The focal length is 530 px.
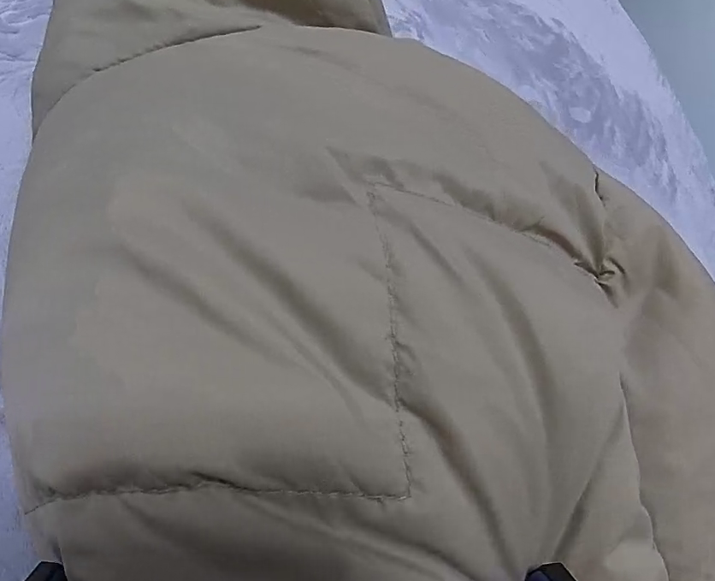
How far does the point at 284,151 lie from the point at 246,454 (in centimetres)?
6.6

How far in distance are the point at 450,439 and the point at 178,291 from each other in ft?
0.186

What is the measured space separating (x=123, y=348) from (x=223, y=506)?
0.032 metres

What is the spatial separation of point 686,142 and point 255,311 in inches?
25.87

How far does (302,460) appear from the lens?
0.084 metres

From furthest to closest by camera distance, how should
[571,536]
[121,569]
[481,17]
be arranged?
[481,17]
[571,536]
[121,569]

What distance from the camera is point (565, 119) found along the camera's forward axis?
42.4 centimetres

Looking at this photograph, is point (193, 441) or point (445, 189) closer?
point (193, 441)

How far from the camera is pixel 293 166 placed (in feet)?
0.369

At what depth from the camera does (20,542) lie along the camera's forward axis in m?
0.138

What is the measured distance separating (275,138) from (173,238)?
0.035 meters

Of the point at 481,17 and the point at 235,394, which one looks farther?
the point at 481,17

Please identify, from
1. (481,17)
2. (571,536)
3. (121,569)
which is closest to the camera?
(121,569)

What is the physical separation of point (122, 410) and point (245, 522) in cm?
2.8

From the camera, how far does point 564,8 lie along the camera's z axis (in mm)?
566

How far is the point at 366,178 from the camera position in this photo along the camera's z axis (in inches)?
4.56

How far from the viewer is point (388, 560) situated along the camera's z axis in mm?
84

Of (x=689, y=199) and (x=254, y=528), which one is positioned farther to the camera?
(x=689, y=199)

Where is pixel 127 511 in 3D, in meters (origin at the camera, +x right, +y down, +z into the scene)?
(-0.039, 0.036, 0.077)

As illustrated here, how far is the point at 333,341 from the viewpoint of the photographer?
0.312 ft

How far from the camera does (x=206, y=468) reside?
0.080 m

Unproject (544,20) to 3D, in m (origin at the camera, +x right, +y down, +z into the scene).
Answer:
(0.208, -0.308, 0.507)

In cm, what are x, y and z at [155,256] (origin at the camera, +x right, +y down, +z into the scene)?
(-3.7, -0.7, 9.4)
